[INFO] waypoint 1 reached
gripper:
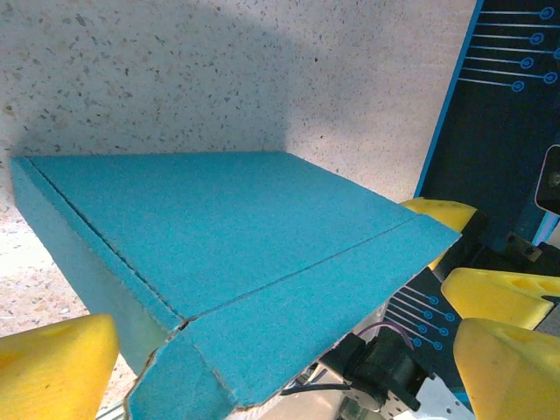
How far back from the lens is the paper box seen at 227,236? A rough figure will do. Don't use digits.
One hundred thirty-nine millimetres.

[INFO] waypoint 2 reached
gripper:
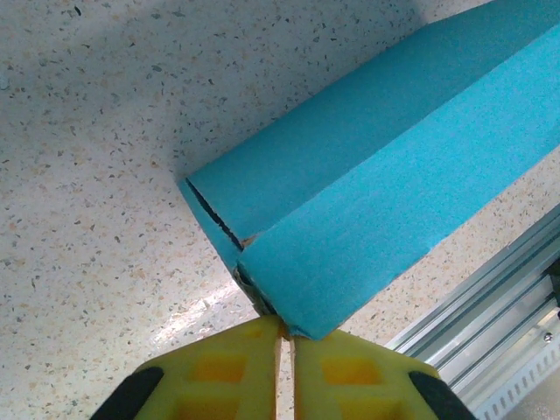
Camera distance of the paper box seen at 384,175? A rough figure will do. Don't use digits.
Ninety-four millimetres.

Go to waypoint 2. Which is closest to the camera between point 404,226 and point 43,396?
Point 404,226.

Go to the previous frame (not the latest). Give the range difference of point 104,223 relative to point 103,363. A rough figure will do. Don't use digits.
Thirty-seven millimetres.

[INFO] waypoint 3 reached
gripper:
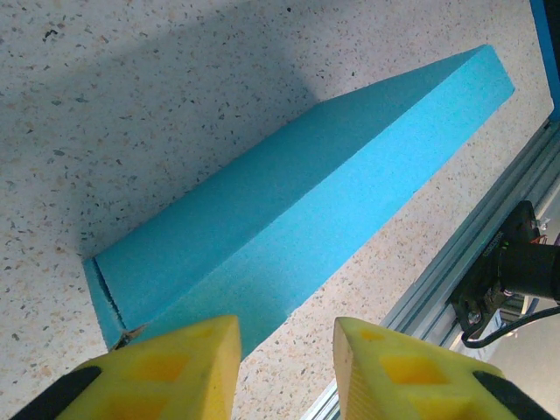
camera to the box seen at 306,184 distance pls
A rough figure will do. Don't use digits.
One hundred sixteen millimetres.

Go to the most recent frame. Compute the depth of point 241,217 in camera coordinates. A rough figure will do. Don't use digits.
One hundred nineteen millimetres.

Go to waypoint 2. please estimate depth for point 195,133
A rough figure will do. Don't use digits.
One hundred ninety-six millimetres.

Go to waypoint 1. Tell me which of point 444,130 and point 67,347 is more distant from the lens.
Point 444,130.

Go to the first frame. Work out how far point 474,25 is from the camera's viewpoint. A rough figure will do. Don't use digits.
Five hundred eighty-five millimetres.

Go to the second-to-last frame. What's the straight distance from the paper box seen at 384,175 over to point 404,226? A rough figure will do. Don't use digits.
Fifteen millimetres.

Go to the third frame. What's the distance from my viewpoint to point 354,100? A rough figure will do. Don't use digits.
Two hundred four millimetres.

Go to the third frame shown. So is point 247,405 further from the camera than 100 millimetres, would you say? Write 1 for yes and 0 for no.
1

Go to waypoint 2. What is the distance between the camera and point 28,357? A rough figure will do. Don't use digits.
One hundred eighty-eight millimetres.

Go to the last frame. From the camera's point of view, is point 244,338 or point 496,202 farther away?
Point 496,202.

